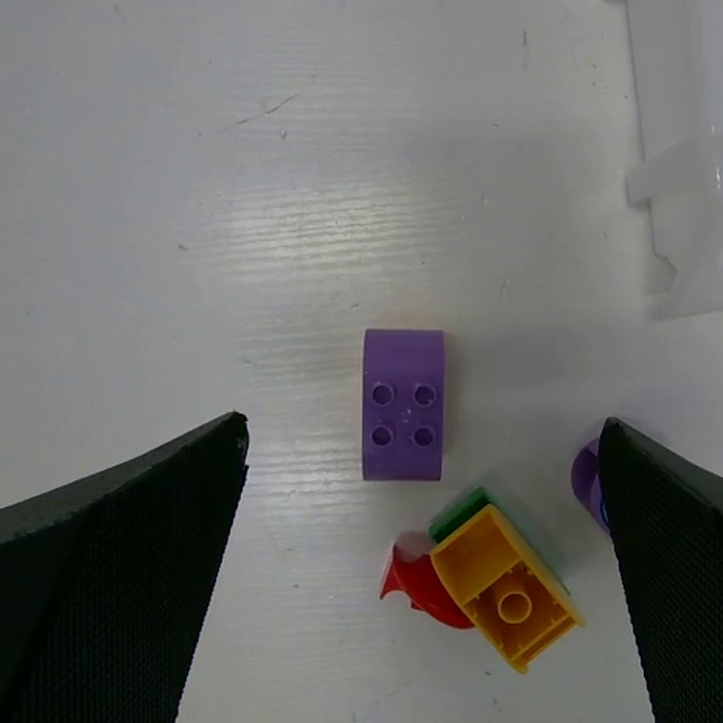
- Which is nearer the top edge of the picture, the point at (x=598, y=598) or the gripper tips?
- The gripper tips
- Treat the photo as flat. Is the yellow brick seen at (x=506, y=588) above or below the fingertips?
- Below
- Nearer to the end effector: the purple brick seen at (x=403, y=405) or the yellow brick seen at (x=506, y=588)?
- The purple brick
